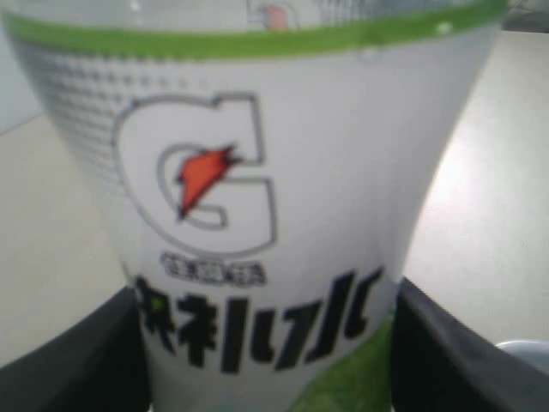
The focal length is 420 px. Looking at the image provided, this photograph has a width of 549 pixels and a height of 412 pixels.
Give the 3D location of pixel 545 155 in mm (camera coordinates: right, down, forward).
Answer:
(185, -21, 289)

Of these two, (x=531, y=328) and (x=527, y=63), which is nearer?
(x=531, y=328)

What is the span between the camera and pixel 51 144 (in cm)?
31.4

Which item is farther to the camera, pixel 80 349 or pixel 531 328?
pixel 531 328

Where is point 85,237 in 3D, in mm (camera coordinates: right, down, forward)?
(-99, 27, 226)

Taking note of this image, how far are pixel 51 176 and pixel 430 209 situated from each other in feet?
0.777

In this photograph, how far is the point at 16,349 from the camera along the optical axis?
0.170 meters

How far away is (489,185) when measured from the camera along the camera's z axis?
0.851 feet

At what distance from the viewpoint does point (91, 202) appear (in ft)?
0.830

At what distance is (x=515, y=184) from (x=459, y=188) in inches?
1.36

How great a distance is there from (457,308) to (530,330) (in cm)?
2.8

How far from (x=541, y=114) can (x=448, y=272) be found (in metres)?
0.221

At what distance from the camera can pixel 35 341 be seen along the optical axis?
0.173 meters

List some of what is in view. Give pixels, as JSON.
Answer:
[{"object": "label", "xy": [257, 214]}]

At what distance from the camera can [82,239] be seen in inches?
8.83

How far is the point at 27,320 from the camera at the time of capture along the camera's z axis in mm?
181

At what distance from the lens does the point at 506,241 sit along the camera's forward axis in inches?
8.54

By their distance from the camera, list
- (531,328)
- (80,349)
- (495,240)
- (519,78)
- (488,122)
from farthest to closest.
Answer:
1. (519,78)
2. (488,122)
3. (495,240)
4. (531,328)
5. (80,349)
